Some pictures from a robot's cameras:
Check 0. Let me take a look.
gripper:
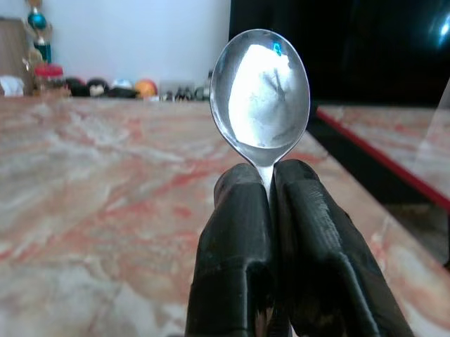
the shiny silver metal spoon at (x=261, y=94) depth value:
0.12 metres
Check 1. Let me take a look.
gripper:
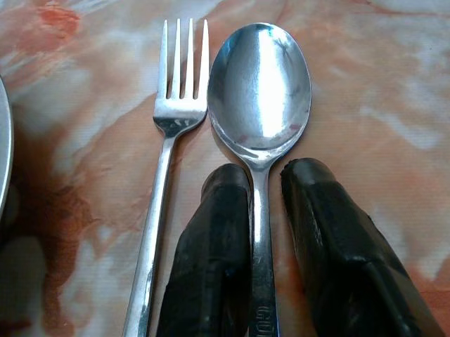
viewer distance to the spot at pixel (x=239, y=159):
0.12 metres
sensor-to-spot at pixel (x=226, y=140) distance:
0.11 metres
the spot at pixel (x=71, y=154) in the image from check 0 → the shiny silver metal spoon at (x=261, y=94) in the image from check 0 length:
0.45 metres
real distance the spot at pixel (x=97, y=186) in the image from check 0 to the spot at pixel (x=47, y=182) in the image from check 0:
0.07 metres
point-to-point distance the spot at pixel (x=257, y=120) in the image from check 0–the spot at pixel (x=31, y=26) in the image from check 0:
1.49 metres
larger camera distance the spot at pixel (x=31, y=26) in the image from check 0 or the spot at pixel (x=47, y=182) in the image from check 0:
the spot at pixel (x=31, y=26) in the image from check 0
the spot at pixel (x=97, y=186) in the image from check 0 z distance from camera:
0.39 metres
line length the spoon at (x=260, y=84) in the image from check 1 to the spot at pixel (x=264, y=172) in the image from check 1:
0.04 metres
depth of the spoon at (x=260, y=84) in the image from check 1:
0.12 metres
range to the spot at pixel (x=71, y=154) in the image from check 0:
0.47 metres
